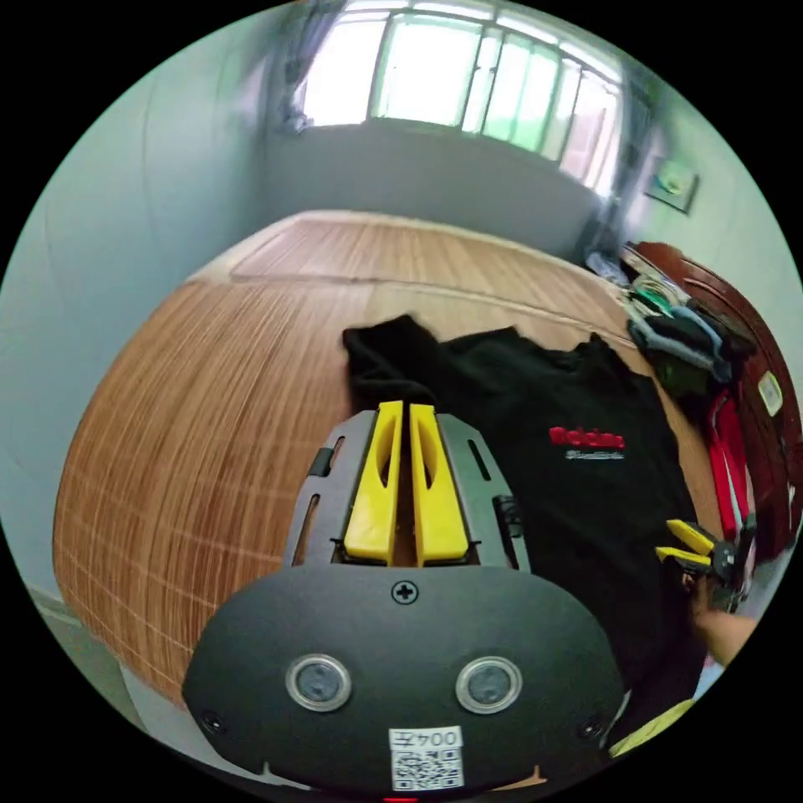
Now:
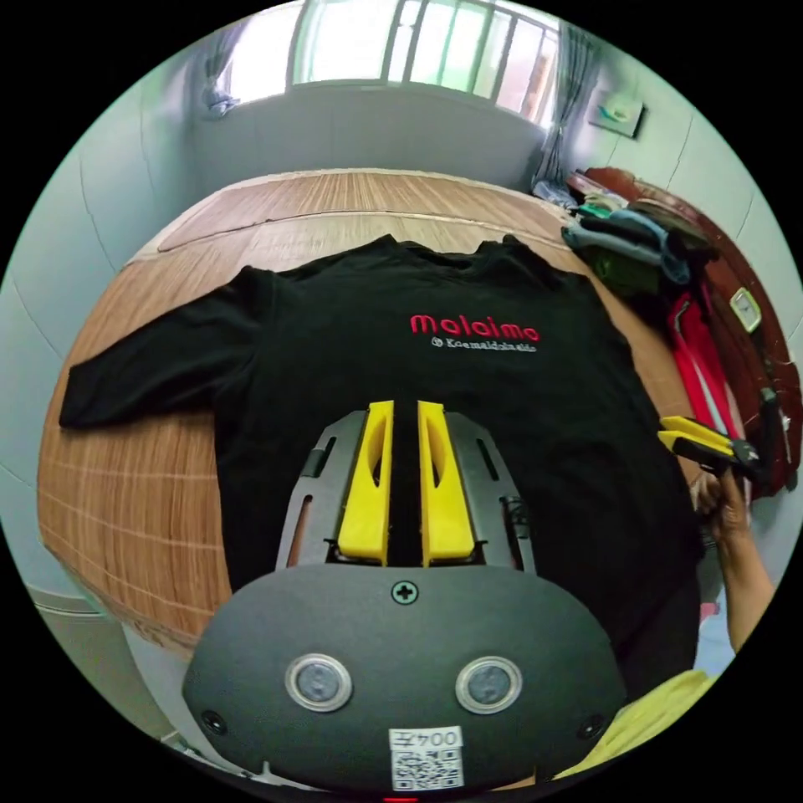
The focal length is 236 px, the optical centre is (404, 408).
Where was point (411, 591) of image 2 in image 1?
on the gripper
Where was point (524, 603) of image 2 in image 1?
on the gripper
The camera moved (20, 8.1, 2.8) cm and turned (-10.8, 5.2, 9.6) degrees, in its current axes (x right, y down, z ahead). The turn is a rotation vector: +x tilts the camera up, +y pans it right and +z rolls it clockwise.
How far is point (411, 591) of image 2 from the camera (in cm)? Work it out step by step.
Match in image 1: it moves with the camera, so can't triangulate
Depth ≈ 4.8 cm
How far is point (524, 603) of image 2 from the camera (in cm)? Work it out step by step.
Match in image 1: it moves with the camera, so can't triangulate
Depth ≈ 4.1 cm
